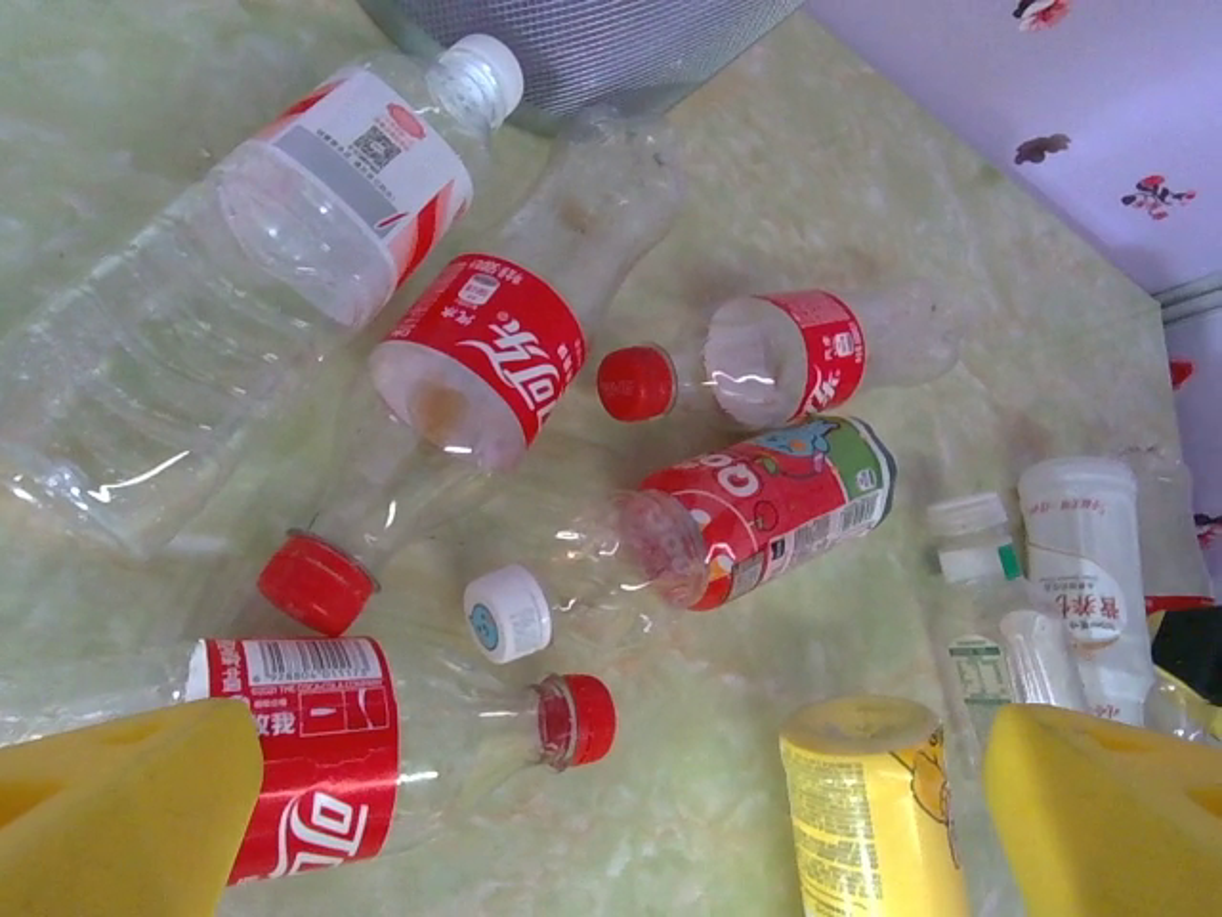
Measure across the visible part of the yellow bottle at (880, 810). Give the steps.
Actual span ≈ 5.9 cm
Opposite edges: (792, 823), (945, 801)
Span in pixels = √((945 − 792)² + (823 − 801)²) = 155 px
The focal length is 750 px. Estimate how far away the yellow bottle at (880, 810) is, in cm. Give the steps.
Distance from the camera = focal length × actual span / span in pixels = 750 × 5.9 / 155 = 28.5 cm
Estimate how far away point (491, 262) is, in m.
0.259
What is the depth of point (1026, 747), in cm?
8.8
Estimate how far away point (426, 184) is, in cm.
24.3
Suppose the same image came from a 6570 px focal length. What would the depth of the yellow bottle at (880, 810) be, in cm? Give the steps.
Distance from the camera = focal length × actual span / span in pixels = 6570 × 5.9 / 155 = 250.1 cm
